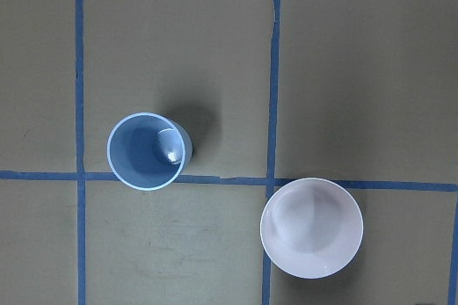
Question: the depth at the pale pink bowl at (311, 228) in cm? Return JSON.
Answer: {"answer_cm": 51.6}

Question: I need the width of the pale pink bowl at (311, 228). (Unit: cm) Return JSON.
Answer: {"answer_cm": 12.0}

